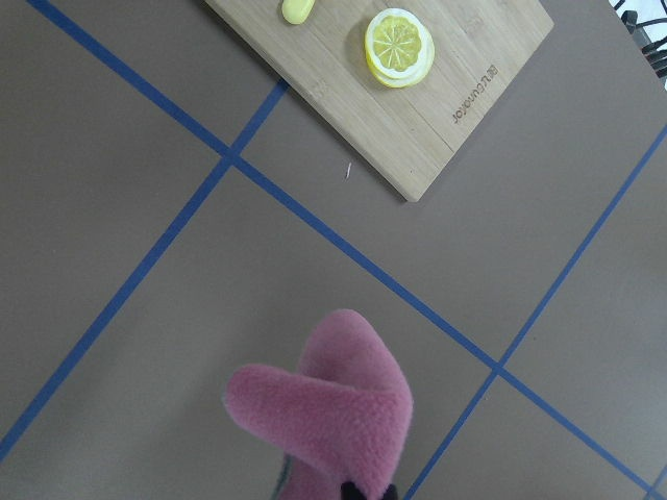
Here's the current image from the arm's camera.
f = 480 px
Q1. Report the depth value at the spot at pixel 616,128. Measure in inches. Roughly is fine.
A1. 23 in

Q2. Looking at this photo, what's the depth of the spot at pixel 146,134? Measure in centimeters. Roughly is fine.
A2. 39 cm

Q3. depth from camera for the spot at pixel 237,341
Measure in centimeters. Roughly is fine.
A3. 45 cm

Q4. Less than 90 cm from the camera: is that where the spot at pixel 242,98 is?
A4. yes

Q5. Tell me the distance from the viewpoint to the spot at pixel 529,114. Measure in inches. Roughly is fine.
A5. 21 in

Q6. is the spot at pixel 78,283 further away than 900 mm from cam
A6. no

